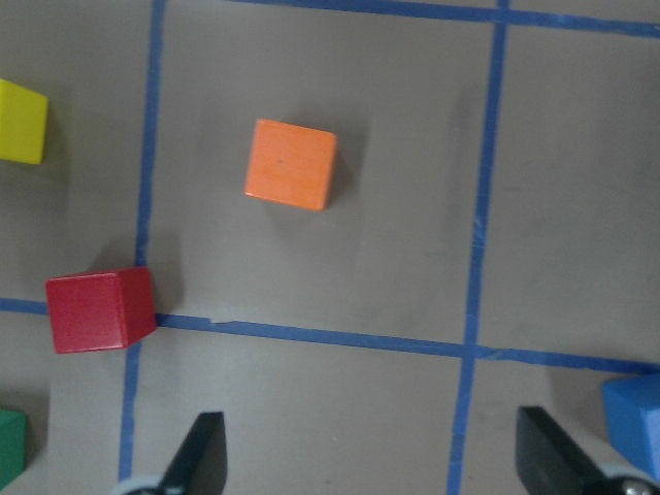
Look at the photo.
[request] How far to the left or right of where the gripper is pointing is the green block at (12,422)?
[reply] 0.243 m left
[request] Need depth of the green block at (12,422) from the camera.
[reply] 0.344 m
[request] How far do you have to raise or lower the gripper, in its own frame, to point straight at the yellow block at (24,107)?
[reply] 0.131 m up
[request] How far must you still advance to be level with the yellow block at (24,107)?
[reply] 0.165 m
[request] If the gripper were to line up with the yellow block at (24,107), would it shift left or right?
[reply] Left
